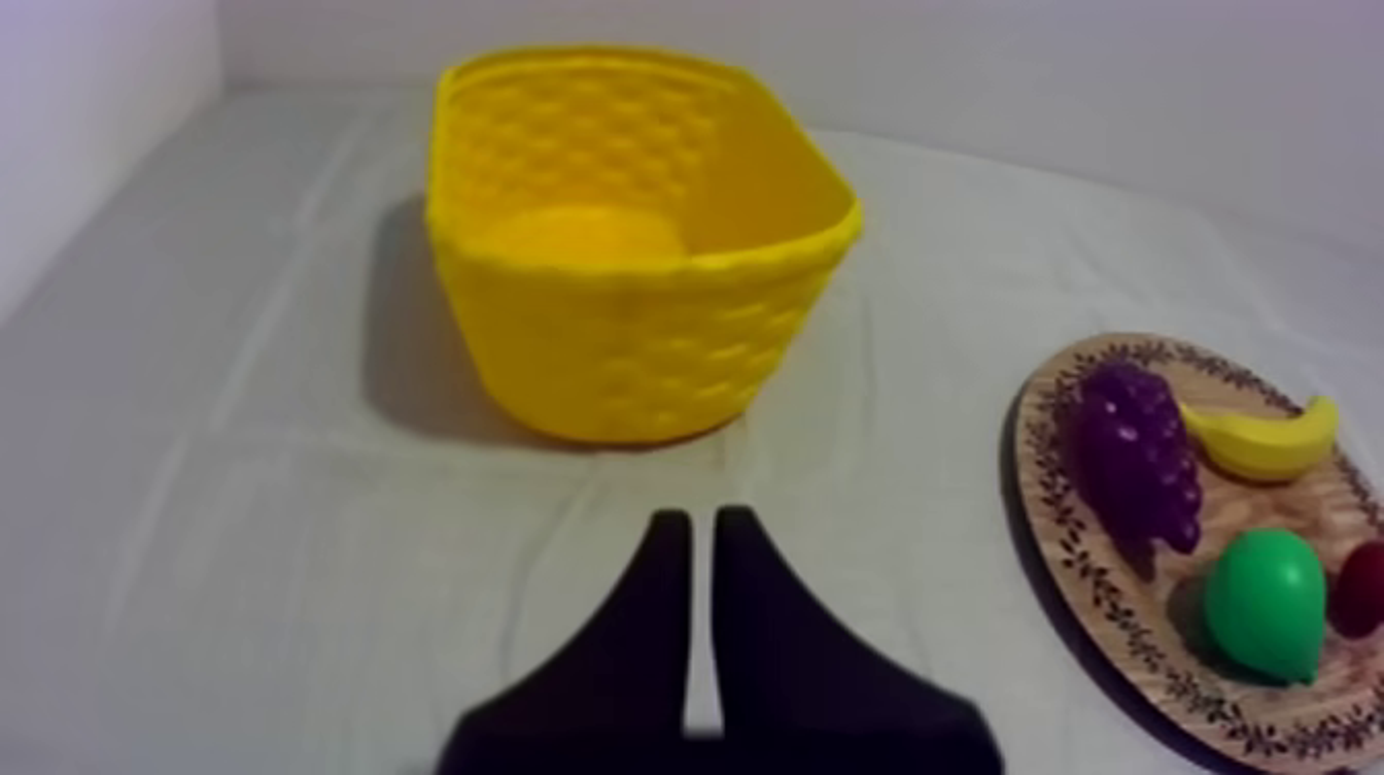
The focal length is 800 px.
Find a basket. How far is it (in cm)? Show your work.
Position in the image: (639, 330)
Edges: (431, 246), (851, 246)
Size in pixels = 851 - 431 = 420 px
Real size: about 17.7 cm
Distance = focal length * real size / size in pixels = 800 * 17.7 / 420 = 33.7 cm
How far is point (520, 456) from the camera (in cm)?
36.4
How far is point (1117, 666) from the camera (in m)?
0.31
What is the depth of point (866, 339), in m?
0.47
